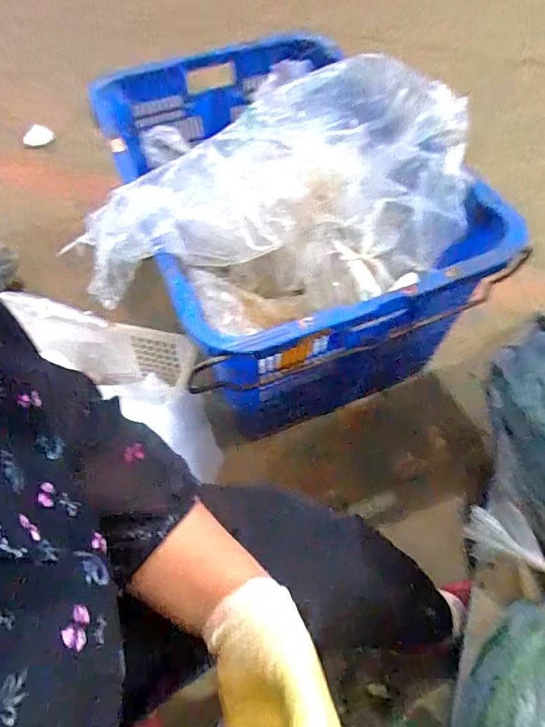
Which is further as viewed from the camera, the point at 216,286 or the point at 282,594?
the point at 216,286

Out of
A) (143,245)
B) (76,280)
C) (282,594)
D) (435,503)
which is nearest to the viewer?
(282,594)

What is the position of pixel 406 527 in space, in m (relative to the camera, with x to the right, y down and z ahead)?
(0.225, 0.276, 0.781)

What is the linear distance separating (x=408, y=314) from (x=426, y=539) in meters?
0.388

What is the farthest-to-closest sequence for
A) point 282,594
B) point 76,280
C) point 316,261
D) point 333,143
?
point 76,280, point 316,261, point 333,143, point 282,594

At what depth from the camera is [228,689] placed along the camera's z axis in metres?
0.303

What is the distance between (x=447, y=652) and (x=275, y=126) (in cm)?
75.1

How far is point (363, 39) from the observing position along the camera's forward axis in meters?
1.245

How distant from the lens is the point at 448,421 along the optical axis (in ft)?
2.743

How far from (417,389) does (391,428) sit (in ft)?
0.297

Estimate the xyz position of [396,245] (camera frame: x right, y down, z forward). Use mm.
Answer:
(176, -168, 660)

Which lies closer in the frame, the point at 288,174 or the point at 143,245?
the point at 143,245

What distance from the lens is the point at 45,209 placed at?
3.804 feet

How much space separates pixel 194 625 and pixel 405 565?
437 millimetres

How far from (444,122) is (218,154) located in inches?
12.04

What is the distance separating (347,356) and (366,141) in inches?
11.85

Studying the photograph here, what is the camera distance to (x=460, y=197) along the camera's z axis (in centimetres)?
64.0

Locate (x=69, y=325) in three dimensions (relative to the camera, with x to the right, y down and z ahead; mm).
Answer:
(-343, -65, 786)

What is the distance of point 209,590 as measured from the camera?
1.046 ft

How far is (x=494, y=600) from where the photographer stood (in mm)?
521

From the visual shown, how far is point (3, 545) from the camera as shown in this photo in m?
0.182

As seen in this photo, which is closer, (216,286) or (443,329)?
(216,286)

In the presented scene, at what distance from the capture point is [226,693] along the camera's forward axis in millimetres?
303
